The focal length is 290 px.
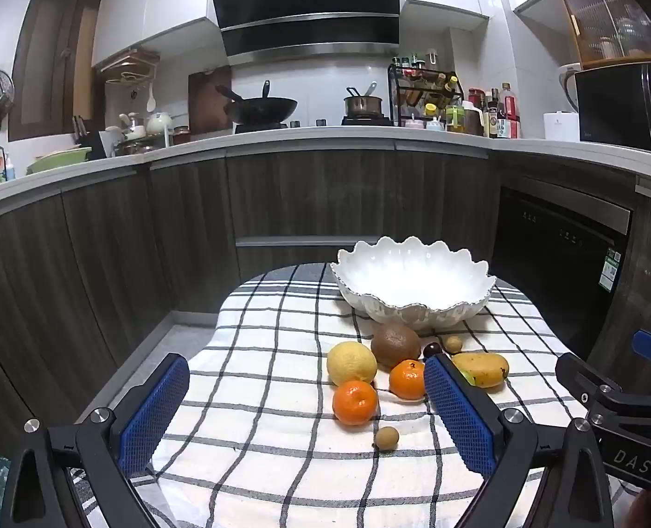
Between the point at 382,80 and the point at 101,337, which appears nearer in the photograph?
the point at 101,337

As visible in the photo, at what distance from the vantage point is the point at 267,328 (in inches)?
16.75

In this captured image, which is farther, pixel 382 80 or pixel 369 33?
pixel 382 80

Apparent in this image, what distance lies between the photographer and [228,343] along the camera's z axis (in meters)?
0.39

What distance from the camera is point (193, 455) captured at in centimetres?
20.7

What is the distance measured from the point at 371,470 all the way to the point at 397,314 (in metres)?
0.21

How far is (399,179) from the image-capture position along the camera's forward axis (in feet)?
3.06

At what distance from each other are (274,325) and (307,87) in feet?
4.45

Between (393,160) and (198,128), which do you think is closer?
(393,160)

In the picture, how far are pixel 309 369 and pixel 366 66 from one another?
4.943 ft

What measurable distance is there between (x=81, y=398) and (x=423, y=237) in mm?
1314

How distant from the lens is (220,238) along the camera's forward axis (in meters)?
1.05

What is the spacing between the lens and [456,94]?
1098 mm

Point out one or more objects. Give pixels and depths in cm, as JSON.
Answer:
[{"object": "white scalloped bowl", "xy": [412, 284], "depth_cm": 54.8}]

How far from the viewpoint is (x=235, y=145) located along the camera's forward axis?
35.22 inches

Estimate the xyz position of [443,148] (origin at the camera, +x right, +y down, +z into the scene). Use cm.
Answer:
(41.6, -40.3, 87.4)

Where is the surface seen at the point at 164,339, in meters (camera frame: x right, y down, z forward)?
(-0.737, 0.345, 1.131)

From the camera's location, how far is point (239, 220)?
1.02 meters
